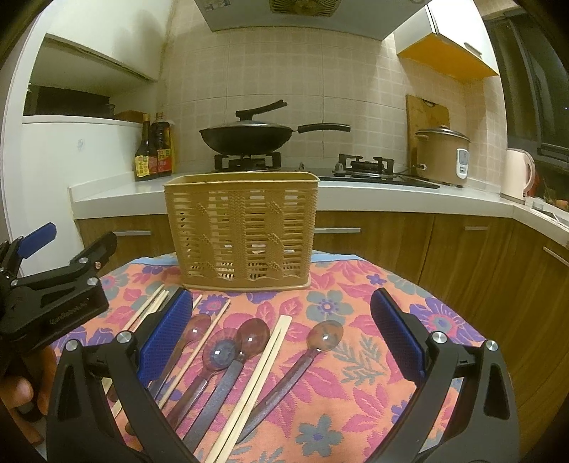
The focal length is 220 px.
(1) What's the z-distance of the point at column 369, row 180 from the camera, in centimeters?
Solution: Around 52 cm.
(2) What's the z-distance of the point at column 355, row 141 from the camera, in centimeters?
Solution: Around 95 cm.
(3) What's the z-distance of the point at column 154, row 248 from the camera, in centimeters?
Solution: Around 47 cm.
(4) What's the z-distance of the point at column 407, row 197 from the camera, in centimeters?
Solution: Around 43 cm.
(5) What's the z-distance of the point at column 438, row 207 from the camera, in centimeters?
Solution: Around 44 cm.
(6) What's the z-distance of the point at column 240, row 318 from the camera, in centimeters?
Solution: Around 24 cm.
